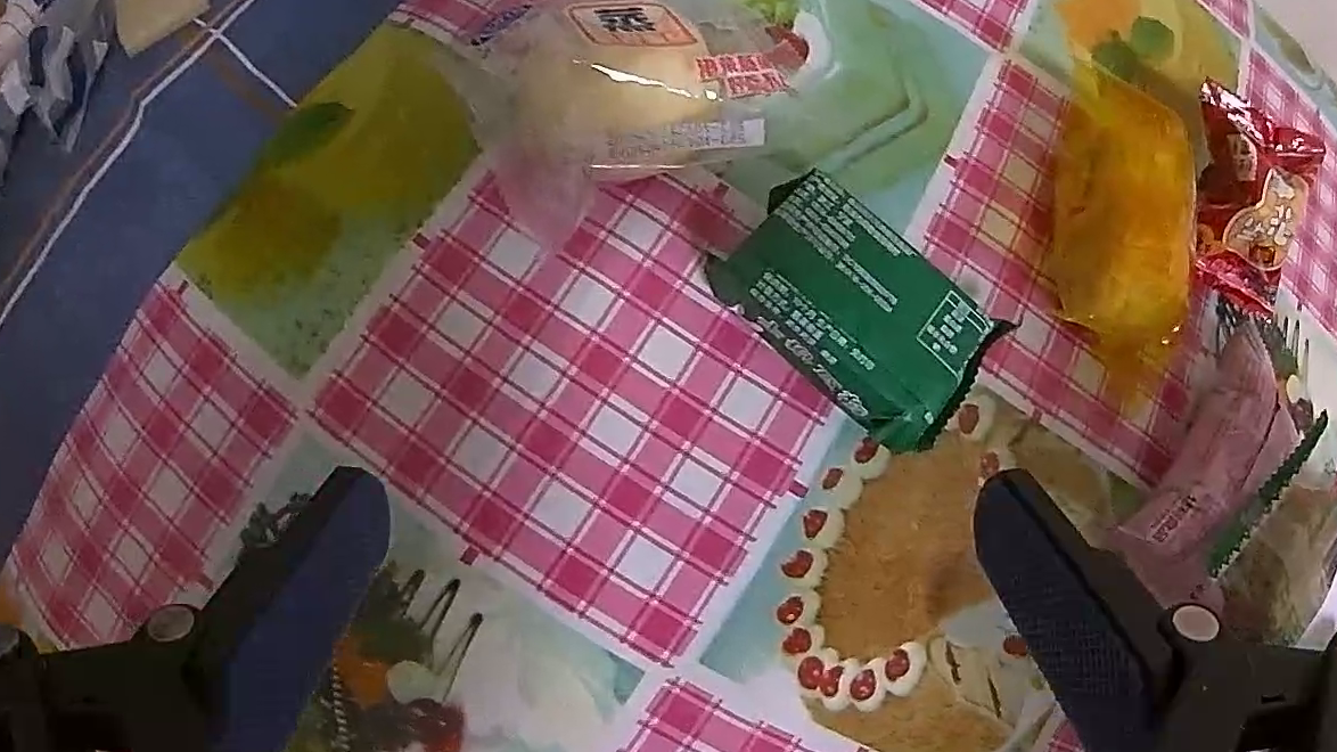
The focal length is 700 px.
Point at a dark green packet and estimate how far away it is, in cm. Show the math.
Pixel: (828, 280)
Endpoints: (803, 372), (906, 243)
Size in the image = sqrt((906 - 803)^2 + (372 - 243)^2) = 165 px
True size: about 4.5 cm
Depth = focal length * true size / size in the image = 700 * 4.5 / 165 = 19.1 cm
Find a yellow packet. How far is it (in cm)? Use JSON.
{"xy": [1120, 255], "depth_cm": 17.5}
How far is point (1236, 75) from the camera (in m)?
0.255
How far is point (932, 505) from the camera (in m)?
0.187
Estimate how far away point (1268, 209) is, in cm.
18.3
